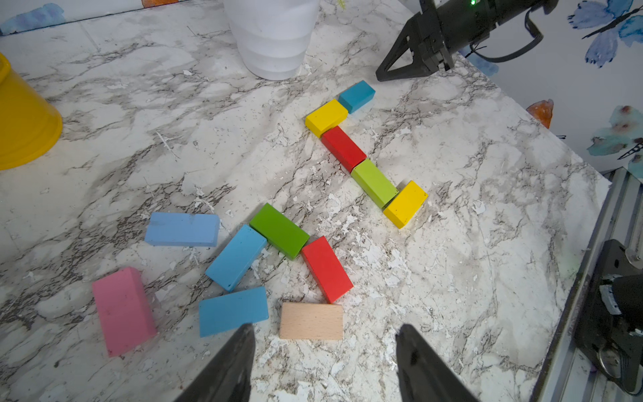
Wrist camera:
Q: Need the farther of the bottom yellow block at 406,203 and the teal block at 357,95 from the camera.
A: the teal block
Q: Please tell me the depth of the top yellow block at 326,118 as seen from the camera. Measure in cm. Spell it out.
A: thirty-two centimetres
Q: Estimate the real-world distance between the worktop at 452,264 and the tan block at 311,320. Measure in cm. Spell it out.
A: nineteen centimetres
Q: Could you check which is nearer to the camera, the spare red block at 326,269 or the light green block at 373,181?
A: the spare red block
Q: how far away is the blue block at 232,310 from the camera in this shot
Measure in cm. Spell it out.
A: twenty centimetres
Q: Note to self: check how much farther the spot at 569,303 is from the camera than the tan block at 311,320. Measure in cm. Spell it out.
A: nine centimetres
